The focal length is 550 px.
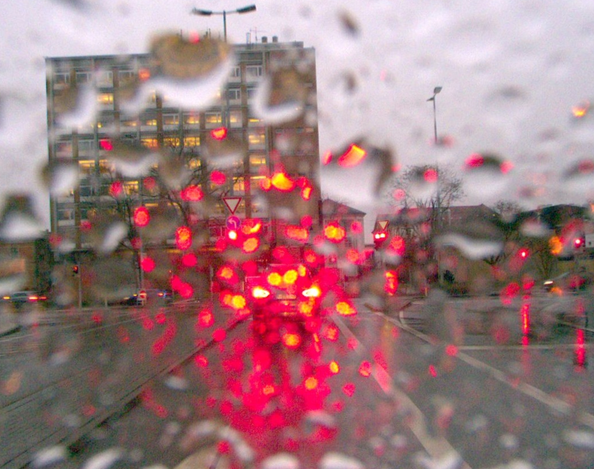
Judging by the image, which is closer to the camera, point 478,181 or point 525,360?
point 525,360

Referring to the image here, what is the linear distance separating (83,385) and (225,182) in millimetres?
16087

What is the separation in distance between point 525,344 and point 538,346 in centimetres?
26

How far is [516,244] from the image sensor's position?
2041 inches

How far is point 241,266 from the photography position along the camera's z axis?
22538mm

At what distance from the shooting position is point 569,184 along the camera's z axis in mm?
15767

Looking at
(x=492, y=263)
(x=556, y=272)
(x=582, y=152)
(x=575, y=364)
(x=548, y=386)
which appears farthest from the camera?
(x=556, y=272)

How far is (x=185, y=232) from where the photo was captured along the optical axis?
73.3ft

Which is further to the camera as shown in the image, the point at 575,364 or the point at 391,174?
the point at 391,174

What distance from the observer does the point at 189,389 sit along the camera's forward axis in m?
7.23

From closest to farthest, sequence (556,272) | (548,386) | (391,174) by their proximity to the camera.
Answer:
1. (548,386)
2. (391,174)
3. (556,272)

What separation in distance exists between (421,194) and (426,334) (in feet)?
17.9

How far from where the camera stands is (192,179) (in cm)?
2230

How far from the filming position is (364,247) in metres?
22.3

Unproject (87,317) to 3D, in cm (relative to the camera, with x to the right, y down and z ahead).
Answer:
(-1420, 557, 3729)

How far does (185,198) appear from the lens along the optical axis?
73.4 feet

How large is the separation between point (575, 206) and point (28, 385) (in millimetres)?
14329

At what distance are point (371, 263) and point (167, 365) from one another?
48.4 feet

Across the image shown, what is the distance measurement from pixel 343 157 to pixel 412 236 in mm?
5452

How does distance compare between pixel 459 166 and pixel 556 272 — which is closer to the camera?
pixel 459 166

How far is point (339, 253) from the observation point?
73.6 feet

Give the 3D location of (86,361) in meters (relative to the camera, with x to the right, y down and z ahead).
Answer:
(-3.92, 2.34, 10.15)

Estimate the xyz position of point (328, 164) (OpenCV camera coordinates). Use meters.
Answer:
(1.43, -3.09, 25.42)
